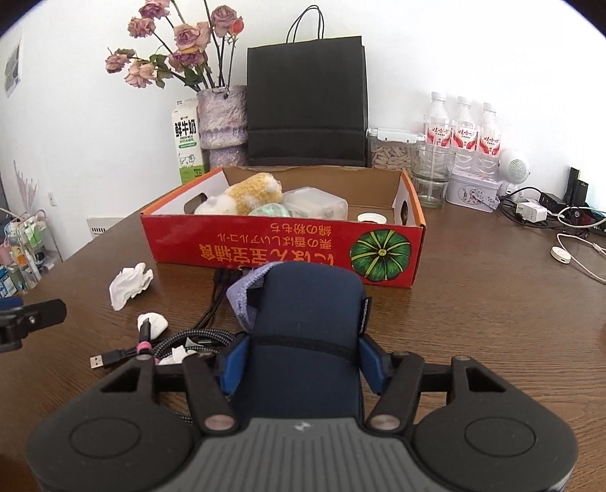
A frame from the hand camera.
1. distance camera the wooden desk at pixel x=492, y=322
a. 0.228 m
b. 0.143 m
a. 0.228 m
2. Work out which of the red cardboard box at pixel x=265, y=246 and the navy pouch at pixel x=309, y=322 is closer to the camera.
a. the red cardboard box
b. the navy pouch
b. the navy pouch
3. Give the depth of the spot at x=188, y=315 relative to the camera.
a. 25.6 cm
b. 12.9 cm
a. 25.6 cm
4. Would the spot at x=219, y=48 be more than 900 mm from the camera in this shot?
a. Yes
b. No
b. No
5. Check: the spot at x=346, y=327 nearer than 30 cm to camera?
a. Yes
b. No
a. Yes
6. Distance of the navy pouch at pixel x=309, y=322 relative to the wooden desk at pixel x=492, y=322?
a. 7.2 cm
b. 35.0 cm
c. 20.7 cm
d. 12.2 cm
c. 20.7 cm
